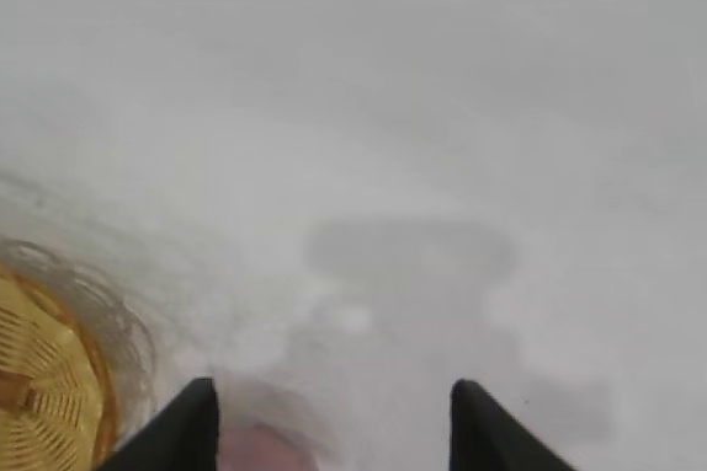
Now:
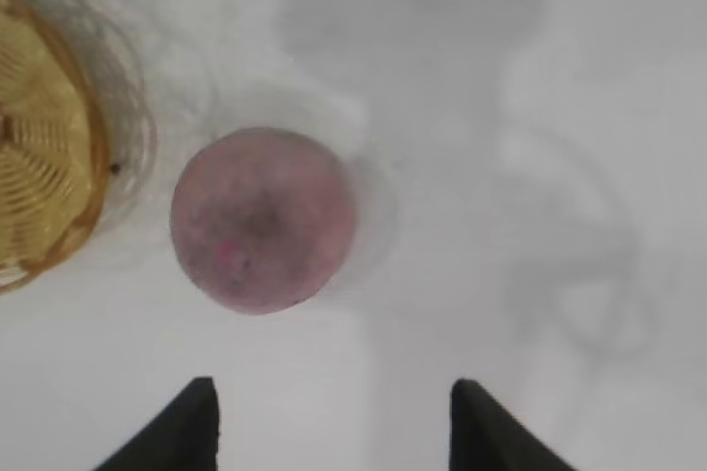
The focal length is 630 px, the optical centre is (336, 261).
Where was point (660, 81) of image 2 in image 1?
[583, 418]
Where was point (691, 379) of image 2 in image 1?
out of view
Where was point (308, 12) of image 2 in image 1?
[299, 330]
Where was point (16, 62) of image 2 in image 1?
[53, 349]
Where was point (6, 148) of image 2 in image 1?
[24, 417]
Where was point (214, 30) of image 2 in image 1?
[222, 335]
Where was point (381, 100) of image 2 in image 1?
[353, 405]
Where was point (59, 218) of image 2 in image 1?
out of view
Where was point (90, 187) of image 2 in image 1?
[90, 463]
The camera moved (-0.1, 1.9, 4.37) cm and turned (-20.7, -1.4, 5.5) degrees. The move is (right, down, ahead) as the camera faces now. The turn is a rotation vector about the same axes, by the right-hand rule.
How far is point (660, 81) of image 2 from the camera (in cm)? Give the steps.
Same point in image 1: (583, 418)
Lens distortion: small
Corrected for the turn = (583, 418) rotated by (20.7, 1.4, -5.5) degrees = (600, 163)
Parallax in y = 163 - 81 = 82 px
Pixels from centre = 163 - 261 = -98 px
Depth = (focal length * move down - pixels from centre * move ahead) / parallax = (630 * 1.9 - (-98) * 4.37) / 82 = (1197 - (-428.26)) / 82 = 1625.26 / 82 = 19.8 cm
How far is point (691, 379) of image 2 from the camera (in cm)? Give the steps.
Same point in image 1: out of view, so can't triangulate
Depth by eye ~ 23.4 cm
